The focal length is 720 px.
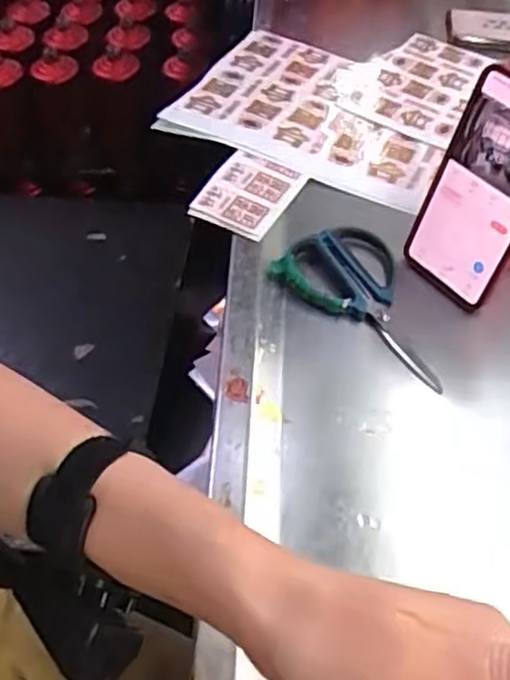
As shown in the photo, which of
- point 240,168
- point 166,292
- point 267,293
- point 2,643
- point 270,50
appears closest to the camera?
point 2,643

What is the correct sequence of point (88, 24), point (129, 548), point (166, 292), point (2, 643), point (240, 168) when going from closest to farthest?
point (129, 548) → point (2, 643) → point (240, 168) → point (166, 292) → point (88, 24)

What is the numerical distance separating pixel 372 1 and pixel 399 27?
0.165ft

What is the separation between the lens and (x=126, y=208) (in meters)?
1.21

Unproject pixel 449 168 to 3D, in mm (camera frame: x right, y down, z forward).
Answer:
(144, -127, 523)

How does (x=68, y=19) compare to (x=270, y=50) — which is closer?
(x=270, y=50)

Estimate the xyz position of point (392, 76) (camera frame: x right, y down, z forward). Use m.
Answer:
(0.149, -0.285, 0.763)

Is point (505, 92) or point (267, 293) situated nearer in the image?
point (505, 92)

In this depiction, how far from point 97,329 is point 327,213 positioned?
60.8 cm

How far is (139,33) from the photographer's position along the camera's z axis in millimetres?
1178

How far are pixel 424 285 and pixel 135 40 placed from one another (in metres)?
0.82

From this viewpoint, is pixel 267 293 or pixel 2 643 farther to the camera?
pixel 267 293

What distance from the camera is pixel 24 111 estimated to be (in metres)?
1.20

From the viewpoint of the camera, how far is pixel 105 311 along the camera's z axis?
1127 mm

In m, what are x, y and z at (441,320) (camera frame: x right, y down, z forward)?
(0.146, -0.015, 0.558)

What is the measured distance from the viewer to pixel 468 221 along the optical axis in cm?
52.6

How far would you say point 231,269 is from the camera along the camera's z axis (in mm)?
568

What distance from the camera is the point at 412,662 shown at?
23.1 centimetres

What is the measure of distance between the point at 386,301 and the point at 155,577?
312mm

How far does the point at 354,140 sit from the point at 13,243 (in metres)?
0.69

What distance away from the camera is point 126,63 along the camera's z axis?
1.17 meters

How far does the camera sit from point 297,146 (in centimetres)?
67.0

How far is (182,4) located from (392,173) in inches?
32.03
